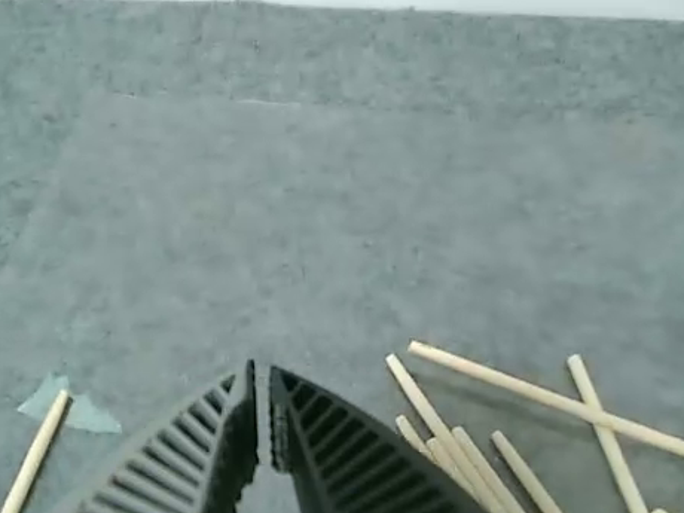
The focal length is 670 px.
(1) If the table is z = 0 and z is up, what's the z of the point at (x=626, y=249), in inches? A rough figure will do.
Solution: It's 0 in up.
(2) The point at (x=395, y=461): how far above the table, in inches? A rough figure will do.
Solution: Its height is 6 in.
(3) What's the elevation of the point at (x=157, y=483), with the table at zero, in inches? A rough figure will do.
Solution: It's 6 in up.
